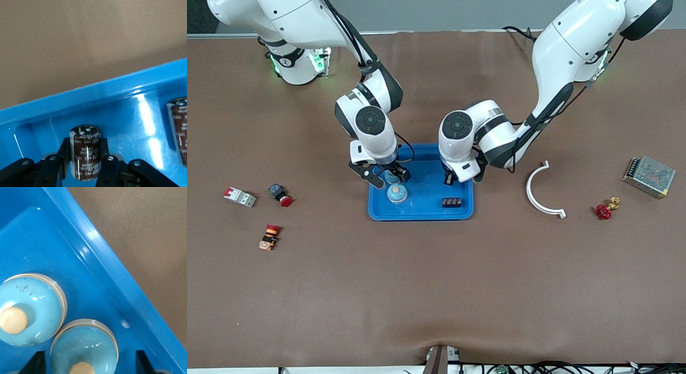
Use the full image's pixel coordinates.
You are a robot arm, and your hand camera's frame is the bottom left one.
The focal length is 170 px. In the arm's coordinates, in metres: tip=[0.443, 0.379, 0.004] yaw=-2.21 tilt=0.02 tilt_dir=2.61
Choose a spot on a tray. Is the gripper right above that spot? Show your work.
Tray: at (109, 252)
Going straight down, the gripper lands at: (90, 354)
Error right in the picture: about 0.017 m
Error up in the picture: about 0.094 m
Picture right, in the arm's axes = (cos(yaw), sin(yaw)) = (cos(-2.21), sin(-2.21)) = (-0.597, -0.803)
Picture up, in the arm's axes = (-sin(yaw), cos(yaw)) = (0.803, -0.597)
Move = error right * picture right + error up * picture up = 0.017 * (-0.597, -0.803) + 0.094 * (0.803, -0.597) = (0.065, -0.070) m
Goal = tip + move = (0.443, 0.379) + (0.065, -0.070) = (0.508, 0.309) m
Length of the move = sqrt(0.065^2 + (-0.070)^2) = 0.096 m
Lined up (within 0.02 m)? 0.096 >= 0.02, so no
